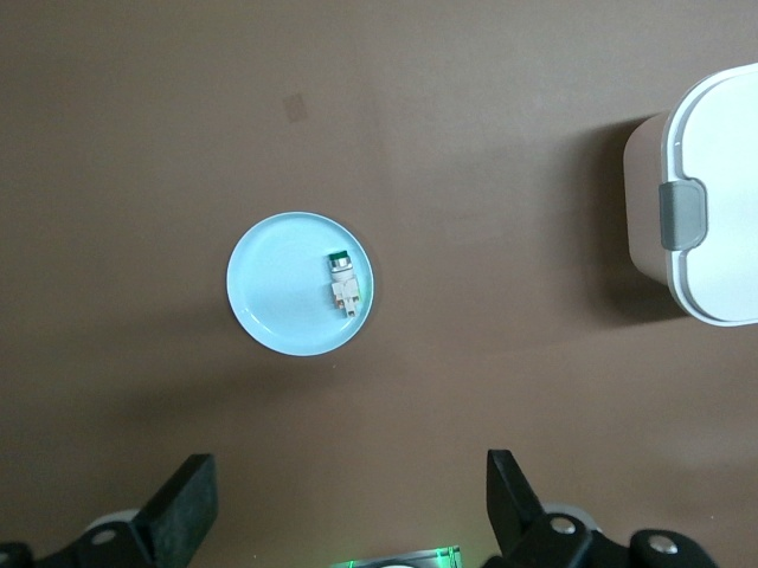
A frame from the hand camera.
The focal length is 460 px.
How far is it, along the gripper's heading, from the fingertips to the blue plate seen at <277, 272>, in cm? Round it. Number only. 43
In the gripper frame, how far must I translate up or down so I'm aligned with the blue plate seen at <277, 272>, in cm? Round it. up: 5
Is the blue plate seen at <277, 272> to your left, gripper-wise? yes
